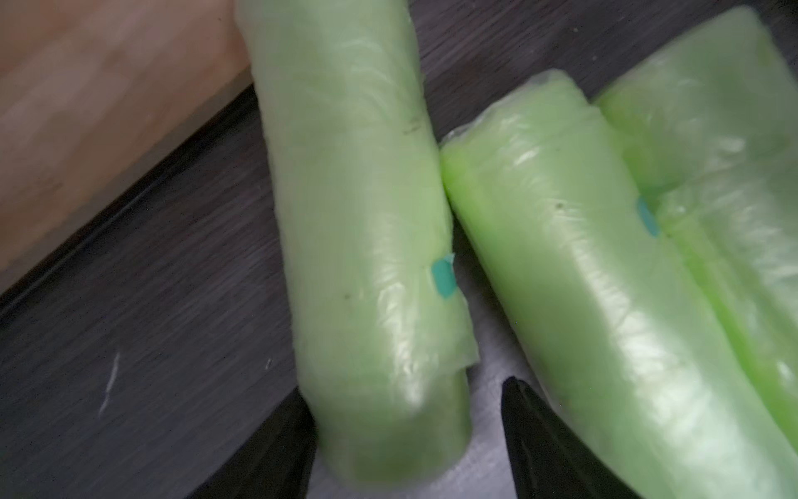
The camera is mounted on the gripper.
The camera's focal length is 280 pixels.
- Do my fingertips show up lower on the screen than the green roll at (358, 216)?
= yes
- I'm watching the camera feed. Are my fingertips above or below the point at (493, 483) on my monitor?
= above
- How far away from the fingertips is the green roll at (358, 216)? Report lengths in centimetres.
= 6.3
